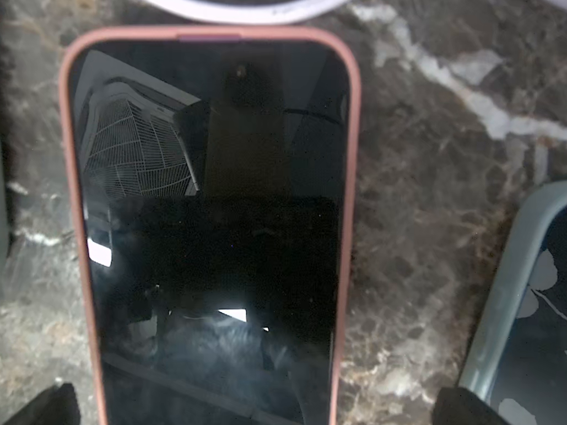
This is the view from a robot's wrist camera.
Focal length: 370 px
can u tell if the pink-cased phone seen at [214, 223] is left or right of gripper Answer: left
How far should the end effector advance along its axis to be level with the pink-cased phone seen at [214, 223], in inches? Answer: 1.0
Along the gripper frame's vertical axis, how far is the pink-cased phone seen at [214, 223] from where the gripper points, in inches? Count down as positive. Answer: -1.3
